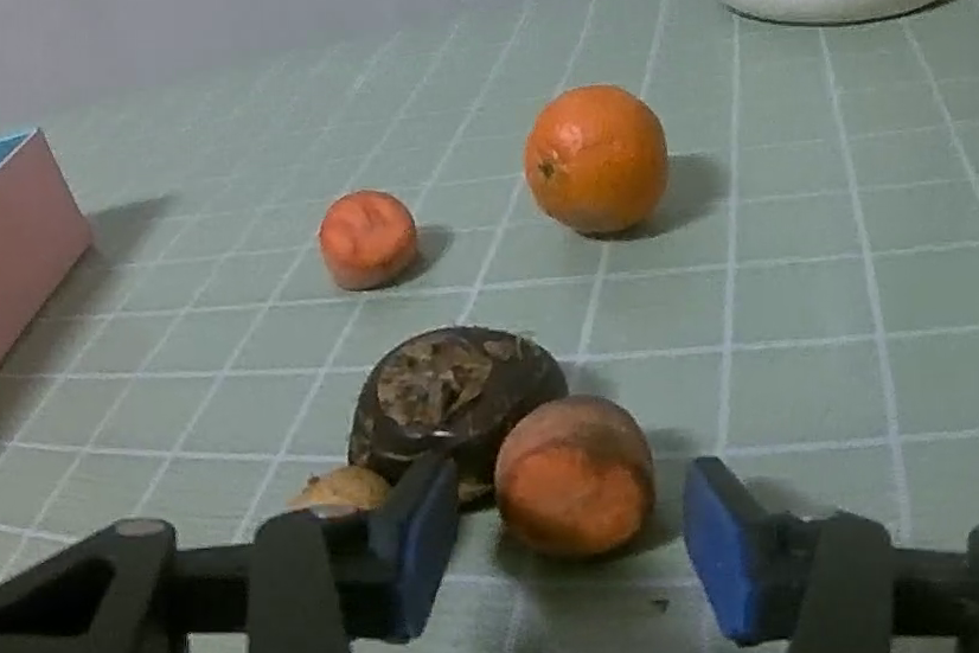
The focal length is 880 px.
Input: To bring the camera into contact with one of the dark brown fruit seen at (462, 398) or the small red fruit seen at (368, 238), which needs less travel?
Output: The dark brown fruit.
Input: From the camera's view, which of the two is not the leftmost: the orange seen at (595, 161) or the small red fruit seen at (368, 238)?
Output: The orange.
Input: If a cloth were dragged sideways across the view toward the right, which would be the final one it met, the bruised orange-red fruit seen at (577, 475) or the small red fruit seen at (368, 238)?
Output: The bruised orange-red fruit.
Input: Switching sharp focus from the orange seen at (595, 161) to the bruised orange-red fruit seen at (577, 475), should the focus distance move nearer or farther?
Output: Nearer.
